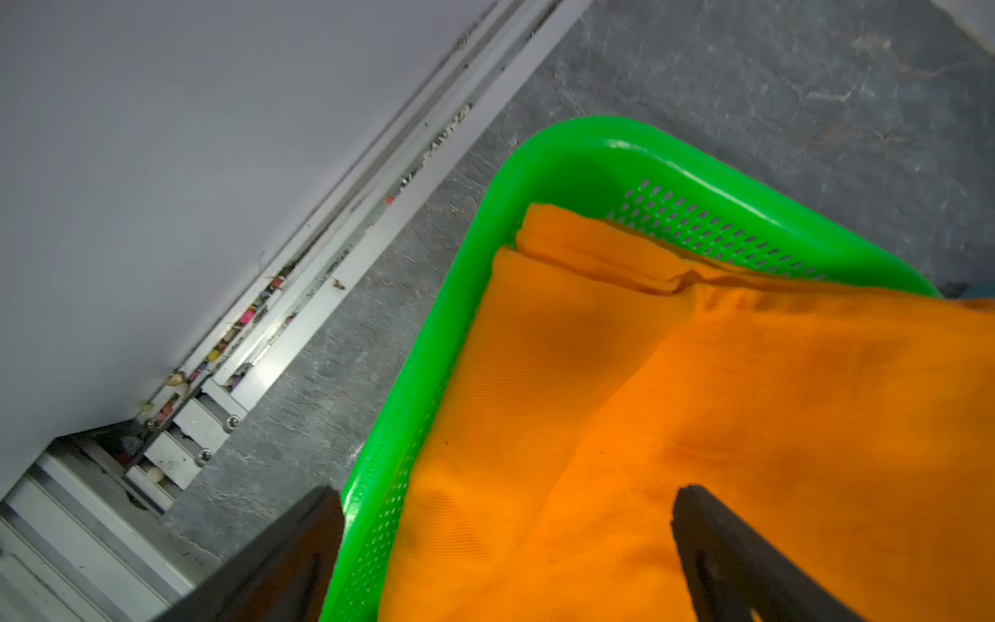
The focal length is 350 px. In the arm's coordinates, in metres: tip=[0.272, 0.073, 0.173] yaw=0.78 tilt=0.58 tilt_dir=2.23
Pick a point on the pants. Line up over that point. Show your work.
Pants: pixel (701, 404)
Going straight down, the gripper lands at: (488, 437)
Gap right in the image ≈ 0.121 m
Gap up in the image ≈ 0.010 m
Image right, in the arm's axes = (cos(yaw), sin(yaw)) = (cos(0.78), sin(0.78)) = (0.711, 0.703)
Image up, in the arm's axes = (-sin(yaw), cos(yaw)) = (-0.703, 0.711)
Move = gap right × image right + gap up × image up = 0.121 × (0.711, 0.703) + 0.010 × (-0.703, 0.711) = (0.079, 0.092) m
Goal = tip + move = (0.272, 0.073) + (0.079, 0.092) = (0.351, 0.165) m
Distance to move = √(0.079² + 0.092²) = 0.121 m
Lined up before the move (within 0.02 m)? 0.121 ≥ 0.02, so no
